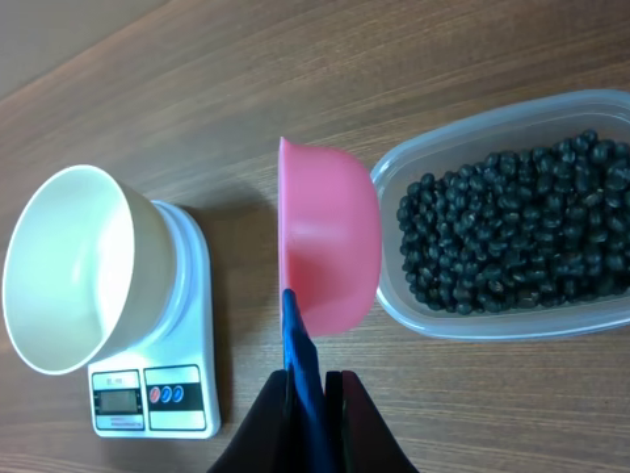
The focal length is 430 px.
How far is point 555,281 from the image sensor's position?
0.225 meters

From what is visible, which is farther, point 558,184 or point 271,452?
point 558,184

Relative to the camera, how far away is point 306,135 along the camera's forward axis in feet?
1.235

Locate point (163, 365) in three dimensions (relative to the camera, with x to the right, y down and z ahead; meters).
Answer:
(-0.135, 0.115, 0.379)

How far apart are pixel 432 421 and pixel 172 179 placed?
335mm

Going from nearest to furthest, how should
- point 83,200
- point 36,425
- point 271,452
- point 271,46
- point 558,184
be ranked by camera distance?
point 271,452, point 558,184, point 83,200, point 271,46, point 36,425

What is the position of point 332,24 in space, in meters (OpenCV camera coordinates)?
(0.016, -0.192, 0.384)

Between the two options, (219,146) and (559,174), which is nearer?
(559,174)

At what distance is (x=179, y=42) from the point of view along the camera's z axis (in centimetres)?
48.0

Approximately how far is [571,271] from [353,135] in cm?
19.7

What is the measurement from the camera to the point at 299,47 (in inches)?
15.64

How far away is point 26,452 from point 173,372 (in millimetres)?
267

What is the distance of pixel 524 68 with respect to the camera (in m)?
0.300

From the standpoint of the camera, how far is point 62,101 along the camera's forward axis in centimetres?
57.1

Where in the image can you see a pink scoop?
[328, 250]

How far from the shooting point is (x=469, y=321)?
0.225 m

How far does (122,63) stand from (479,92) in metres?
0.429

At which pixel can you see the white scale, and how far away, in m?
(164, 386), 0.377 m

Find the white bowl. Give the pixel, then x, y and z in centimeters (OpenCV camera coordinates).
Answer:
[67,268], at (-23.9, 3.1, 40.9)

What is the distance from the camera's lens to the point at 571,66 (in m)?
0.286
